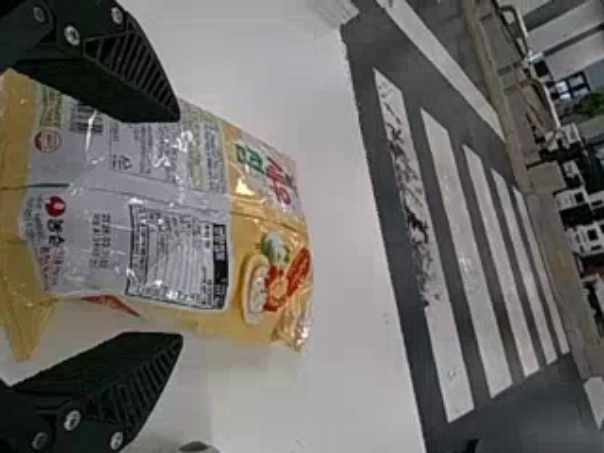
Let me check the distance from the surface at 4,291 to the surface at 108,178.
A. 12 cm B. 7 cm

B

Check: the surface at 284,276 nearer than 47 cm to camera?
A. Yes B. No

A

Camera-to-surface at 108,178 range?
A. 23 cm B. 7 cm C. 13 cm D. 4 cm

A

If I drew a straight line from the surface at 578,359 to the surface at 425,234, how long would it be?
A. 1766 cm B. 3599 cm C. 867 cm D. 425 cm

D

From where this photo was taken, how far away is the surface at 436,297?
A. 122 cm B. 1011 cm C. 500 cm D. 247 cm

D

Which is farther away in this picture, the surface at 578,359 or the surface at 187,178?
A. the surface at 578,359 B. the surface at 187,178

A

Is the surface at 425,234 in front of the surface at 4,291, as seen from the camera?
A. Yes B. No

B

